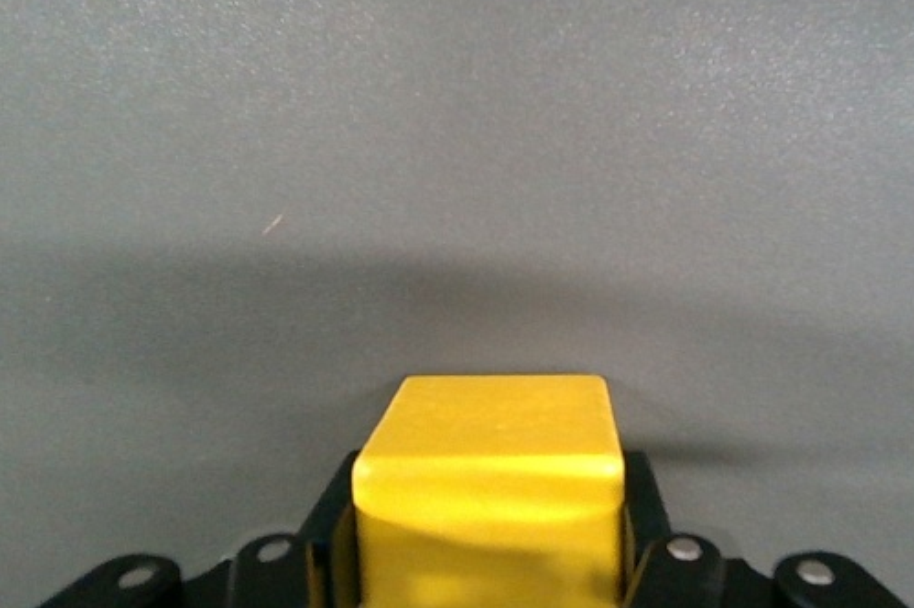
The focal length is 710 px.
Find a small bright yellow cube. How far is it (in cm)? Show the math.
Location: (489, 477)
Endpoints: (358, 529), (620, 529)
Apparent span = 620 - 358 = 262 px
Actual span ≈ 4.6 cm
Distance = focal length × actual span / apparent span = 710 × 4.6 / 262 = 12.5 cm
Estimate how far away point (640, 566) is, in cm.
11.3
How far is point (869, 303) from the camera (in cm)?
17.1
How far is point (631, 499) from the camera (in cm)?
13.5
